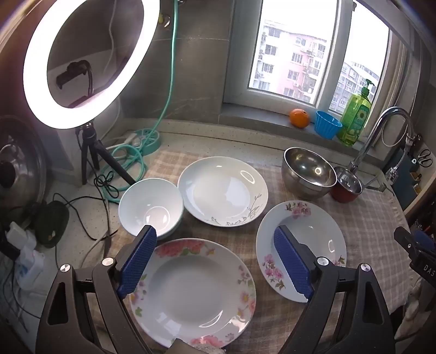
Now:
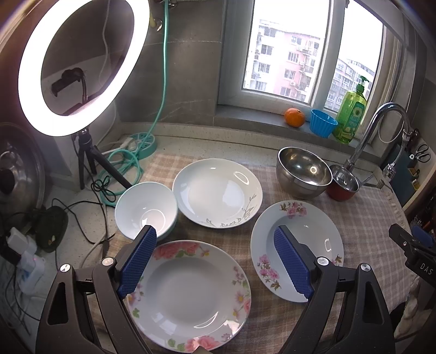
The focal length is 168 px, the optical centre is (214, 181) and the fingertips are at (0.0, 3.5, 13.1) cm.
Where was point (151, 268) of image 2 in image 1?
[154, 266]
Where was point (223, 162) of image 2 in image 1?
[229, 161]
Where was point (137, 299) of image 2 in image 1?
[139, 298]
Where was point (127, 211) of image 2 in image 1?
[131, 207]
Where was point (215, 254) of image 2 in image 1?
[221, 252]
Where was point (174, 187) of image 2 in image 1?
[180, 184]
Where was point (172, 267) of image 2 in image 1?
[176, 265]
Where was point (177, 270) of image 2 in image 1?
[181, 268]
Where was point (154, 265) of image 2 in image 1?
[158, 263]
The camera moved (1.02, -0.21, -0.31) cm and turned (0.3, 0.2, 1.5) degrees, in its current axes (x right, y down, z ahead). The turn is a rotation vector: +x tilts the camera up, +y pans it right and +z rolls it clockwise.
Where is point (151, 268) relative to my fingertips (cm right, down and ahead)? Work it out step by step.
Match in image 1: (154, 266)
Lens distortion: too large to triangulate
Depth ≈ 21.7 cm
Right of the camera ≈ -9.7 cm
Down from the camera ≈ 13.4 cm
From the fingertips = (right, down, depth) − fingertips = (-9.7, 13.4, 21.7) − (0.0, 3.5, 13.1) = (-9.7, 9.9, 8.6) cm
Between the fingers? no
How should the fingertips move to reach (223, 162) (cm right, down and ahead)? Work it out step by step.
Match in image 1: (229, 161)
Lens distortion: small
Without the rotation = (229, 161) rotated by (-0.3, -0.2, -1.5) degrees = (228, 162)
Parallax in x = 228 − 223 = 5 px, too small to triangulate
Depth ≈ 38.6 cm
Right of the camera ≈ 1.9 cm
Down from the camera ≈ -4.2 cm
From the fingertips = (right, down, depth) − fingertips = (1.9, -4.2, 38.6) − (0.0, 3.5, 13.1) = (1.9, -7.7, 25.5) cm
Between the fingers? no
